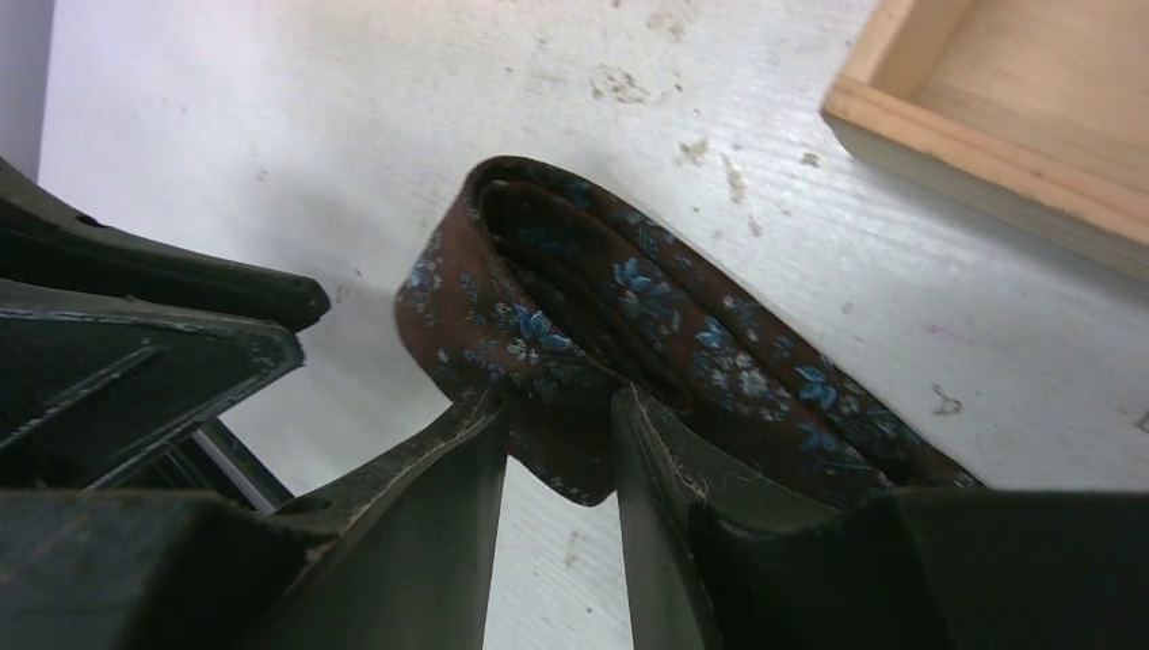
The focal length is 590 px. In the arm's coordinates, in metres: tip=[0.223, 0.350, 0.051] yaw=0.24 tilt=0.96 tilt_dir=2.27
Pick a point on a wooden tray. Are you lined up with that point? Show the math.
Wooden tray: pixel (987, 100)
Going straight down, the gripper lands at: (562, 395)
Offset right in the image ~ 0.089 m
Offset up in the image ~ 0.070 m
Image right, in the arm's axes = (cos(yaw), sin(yaw)) = (cos(0.24), sin(0.24)) = (0.971, 0.238)
Image up, in the arm's axes = (-sin(yaw), cos(yaw)) = (-0.238, 0.971)
Move = offset right * image right + offset up * image up = 0.089 * (0.971, 0.238) + 0.070 * (-0.238, 0.971) = (0.070, 0.089) m
Target = tip + move = (0.223, 0.350) + (0.070, 0.089) = (0.293, 0.439) m
Distance to move = sqrt(0.070**2 + 0.089**2) = 0.113 m
Lined up (within 0.02 m)? 0.113 >= 0.02, so no
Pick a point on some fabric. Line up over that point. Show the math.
Fabric: pixel (560, 301)
Going straight down, the gripper lands at: (562, 395)
Offset right in the image ~ -0.018 m
Offset up in the image ~ 0.023 m
Image right, in the arm's axes = (cos(yaw), sin(yaw)) = (cos(0.24), sin(0.24)) = (0.971, 0.238)
Image up, in the arm's axes = (-sin(yaw), cos(yaw)) = (-0.238, 0.971)
Move = offset right * image right + offset up * image up = -0.018 * (0.971, 0.238) + 0.023 * (-0.238, 0.971) = (-0.023, 0.018) m
Target = tip + move = (0.223, 0.350) + (-0.023, 0.018) = (0.200, 0.368) m
Distance to move = sqrt((-0.023)**2 + 0.018**2) = 0.029 m
Already lined up (within 0.02 m)? 0.029 >= 0.02, so no
